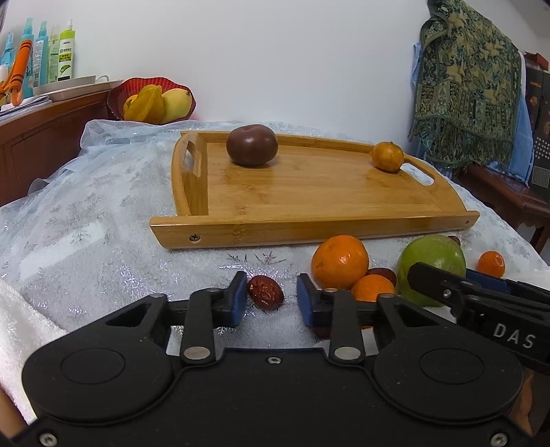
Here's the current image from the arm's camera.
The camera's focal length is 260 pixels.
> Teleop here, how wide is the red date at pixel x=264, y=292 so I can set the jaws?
About 1.9 centimeters.
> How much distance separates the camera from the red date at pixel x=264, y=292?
About 14.9 centimeters.
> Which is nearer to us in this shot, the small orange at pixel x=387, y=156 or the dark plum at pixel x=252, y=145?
The dark plum.
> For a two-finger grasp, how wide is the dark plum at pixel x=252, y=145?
About 6.5 centimeters.
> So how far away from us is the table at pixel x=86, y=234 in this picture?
About 18.5 centimeters.
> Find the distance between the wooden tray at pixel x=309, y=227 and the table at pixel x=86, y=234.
About 19.7 centimeters.
